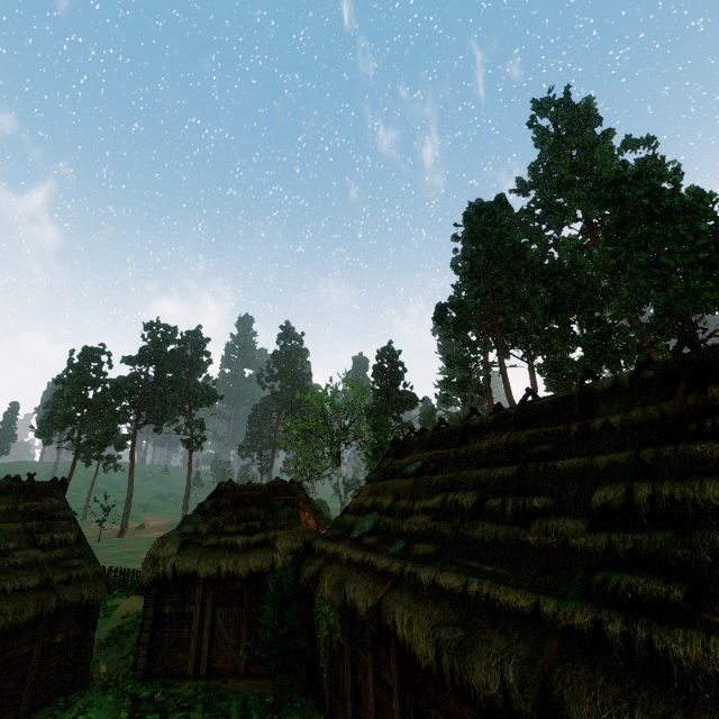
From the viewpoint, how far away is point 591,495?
5.91 metres

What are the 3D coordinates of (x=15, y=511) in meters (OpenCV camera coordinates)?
(-14.52, 6.42, 15.16)

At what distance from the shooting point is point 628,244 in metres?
29.5

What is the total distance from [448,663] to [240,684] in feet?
33.8

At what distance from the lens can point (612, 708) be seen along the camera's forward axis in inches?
139

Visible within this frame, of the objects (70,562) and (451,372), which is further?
(451,372)

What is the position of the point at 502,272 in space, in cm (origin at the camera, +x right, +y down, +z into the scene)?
(1442, -876, 3619)

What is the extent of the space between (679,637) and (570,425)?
14.6ft

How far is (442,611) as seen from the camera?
6191 millimetres

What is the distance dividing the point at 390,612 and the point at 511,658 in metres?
3.07

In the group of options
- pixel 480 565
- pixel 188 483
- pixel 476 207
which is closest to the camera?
pixel 480 565

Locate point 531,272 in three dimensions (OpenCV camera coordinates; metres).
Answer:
(17.55, -8.86, 36.59)

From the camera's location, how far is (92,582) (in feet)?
49.3

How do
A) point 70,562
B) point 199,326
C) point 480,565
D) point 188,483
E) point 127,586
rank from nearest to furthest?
point 480,565
point 70,562
point 127,586
point 188,483
point 199,326

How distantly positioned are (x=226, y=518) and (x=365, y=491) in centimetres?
603

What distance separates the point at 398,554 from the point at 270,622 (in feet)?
16.1

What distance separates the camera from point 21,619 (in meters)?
12.4

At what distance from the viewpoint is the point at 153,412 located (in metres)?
62.2

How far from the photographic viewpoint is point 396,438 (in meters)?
15.9

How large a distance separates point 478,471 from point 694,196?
106ft

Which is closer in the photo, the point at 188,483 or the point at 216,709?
the point at 216,709

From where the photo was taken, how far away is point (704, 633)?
3412 mm
